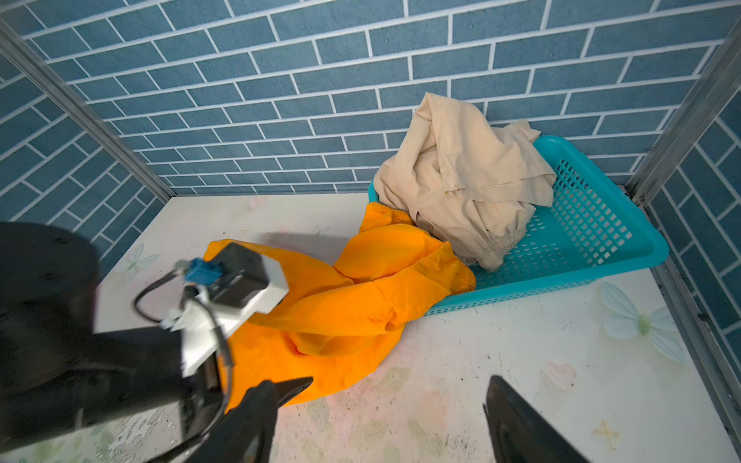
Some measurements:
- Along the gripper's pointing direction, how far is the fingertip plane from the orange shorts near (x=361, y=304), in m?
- about 0.170 m
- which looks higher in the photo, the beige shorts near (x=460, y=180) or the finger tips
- the beige shorts near (x=460, y=180)
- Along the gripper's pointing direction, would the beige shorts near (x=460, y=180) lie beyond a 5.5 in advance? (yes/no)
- yes
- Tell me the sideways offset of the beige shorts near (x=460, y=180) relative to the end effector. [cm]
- right 12.6 cm
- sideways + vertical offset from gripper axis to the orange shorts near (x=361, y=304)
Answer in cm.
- left 1.4 cm, down 10.5 cm
